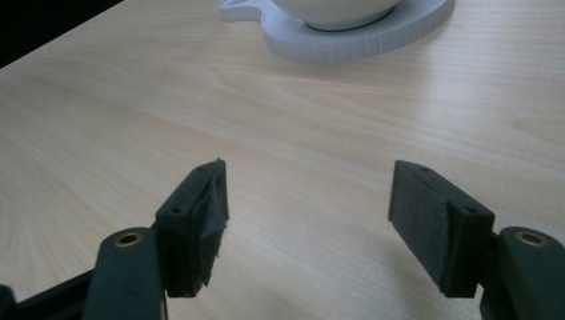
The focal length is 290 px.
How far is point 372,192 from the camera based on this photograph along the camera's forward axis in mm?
146

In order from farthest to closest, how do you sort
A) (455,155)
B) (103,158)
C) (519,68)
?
1. (103,158)
2. (519,68)
3. (455,155)

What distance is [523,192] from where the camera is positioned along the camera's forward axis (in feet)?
0.419

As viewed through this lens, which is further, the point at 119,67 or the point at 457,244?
the point at 119,67

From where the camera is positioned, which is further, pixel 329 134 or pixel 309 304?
pixel 329 134

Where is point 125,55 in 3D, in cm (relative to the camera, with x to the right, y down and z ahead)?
(-18.8, -12.6, 34.7)

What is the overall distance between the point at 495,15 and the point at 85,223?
325mm

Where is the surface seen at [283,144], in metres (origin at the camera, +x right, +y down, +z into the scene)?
(0.001, -0.009, 0.183)

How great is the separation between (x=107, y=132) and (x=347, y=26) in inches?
8.47

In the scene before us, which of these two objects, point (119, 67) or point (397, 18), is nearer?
point (397, 18)

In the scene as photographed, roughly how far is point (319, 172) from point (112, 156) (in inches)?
6.31

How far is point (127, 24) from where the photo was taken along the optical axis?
42.8 cm

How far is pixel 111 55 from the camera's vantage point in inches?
14.17

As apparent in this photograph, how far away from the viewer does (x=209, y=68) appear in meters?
0.272

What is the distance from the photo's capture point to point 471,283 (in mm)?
70

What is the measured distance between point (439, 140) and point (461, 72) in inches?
2.52

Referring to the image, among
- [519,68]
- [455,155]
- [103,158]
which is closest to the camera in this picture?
[455,155]

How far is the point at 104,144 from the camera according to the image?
233mm

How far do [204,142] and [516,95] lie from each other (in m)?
0.194

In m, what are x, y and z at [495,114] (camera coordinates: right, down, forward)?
(0.118, -0.025, 0.159)

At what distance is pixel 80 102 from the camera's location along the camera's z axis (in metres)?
0.295

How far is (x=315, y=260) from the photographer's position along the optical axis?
0.131 m

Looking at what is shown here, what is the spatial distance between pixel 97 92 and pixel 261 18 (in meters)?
0.186
